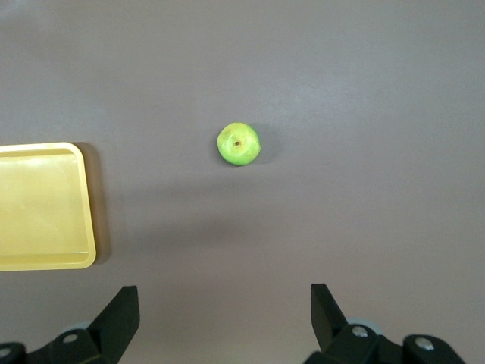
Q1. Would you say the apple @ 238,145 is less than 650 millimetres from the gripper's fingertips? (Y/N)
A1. Y

